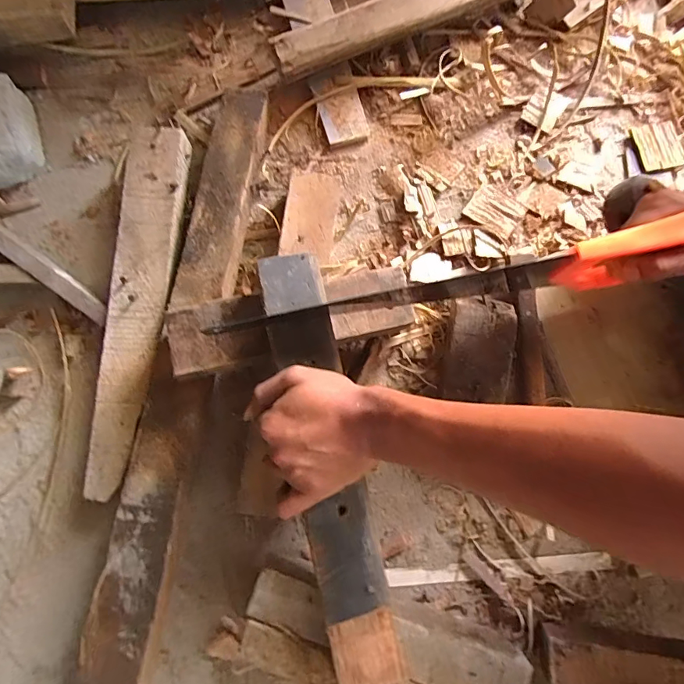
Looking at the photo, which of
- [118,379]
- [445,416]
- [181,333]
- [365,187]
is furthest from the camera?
[365,187]

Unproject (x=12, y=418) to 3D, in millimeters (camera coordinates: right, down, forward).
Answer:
(-353, 82, 468)

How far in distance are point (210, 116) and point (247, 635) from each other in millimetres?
577

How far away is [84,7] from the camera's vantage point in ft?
1.774

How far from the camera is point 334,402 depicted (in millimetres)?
337

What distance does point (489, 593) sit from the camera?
44.3cm

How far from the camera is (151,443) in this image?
1.369 feet

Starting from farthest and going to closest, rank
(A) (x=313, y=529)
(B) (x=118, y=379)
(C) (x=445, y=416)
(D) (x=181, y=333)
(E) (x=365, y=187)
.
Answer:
(E) (x=365, y=187)
(B) (x=118, y=379)
(D) (x=181, y=333)
(A) (x=313, y=529)
(C) (x=445, y=416)

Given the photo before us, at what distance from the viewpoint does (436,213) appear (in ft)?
1.738

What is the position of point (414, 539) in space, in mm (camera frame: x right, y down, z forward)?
(75, 205, 454)

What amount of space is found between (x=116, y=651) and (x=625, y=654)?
43.1 centimetres

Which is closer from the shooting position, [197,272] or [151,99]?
[197,272]

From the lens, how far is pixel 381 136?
1.820ft

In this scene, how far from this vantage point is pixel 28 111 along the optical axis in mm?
520

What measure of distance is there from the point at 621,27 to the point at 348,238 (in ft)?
1.591

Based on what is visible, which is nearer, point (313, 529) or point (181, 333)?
point (313, 529)

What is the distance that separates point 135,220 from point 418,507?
434 millimetres

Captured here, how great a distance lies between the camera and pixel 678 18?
0.591 metres

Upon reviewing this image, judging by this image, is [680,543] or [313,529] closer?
[680,543]

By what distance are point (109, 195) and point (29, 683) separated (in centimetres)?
52.1

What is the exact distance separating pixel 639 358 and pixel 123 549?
555 mm

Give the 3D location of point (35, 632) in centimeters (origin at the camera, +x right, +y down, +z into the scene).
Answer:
(-30.2, 28.6, 43.1)

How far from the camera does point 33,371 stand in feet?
1.579
